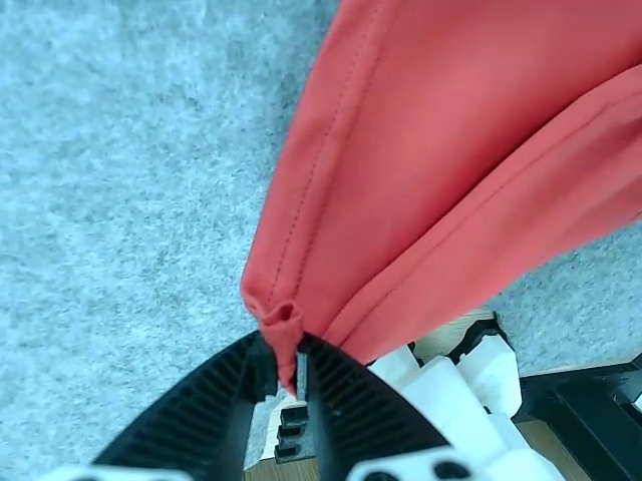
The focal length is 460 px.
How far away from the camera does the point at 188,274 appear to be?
18.7cm

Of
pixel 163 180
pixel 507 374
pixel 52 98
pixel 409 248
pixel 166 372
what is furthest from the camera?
pixel 507 374

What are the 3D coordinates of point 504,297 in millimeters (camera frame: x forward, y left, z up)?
(254, -107, -33)

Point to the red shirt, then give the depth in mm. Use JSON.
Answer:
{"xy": [451, 150], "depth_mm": 168}

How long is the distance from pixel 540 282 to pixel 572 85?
12.4 centimetres

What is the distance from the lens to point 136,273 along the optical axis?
181 mm

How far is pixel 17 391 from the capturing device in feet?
0.68

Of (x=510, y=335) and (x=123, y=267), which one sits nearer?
(x=123, y=267)

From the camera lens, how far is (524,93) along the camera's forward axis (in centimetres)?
16.3

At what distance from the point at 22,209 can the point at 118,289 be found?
0.153 ft

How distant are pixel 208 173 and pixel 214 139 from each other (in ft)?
0.04

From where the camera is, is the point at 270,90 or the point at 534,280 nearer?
the point at 270,90

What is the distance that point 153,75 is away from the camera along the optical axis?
13.7 centimetres

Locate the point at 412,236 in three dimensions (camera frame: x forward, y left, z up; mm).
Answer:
(183, -41, 0)

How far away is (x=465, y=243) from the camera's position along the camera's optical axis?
18.8cm

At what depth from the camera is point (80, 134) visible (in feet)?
0.47

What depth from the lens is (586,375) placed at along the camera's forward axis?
332 mm

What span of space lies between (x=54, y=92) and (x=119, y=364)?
127mm
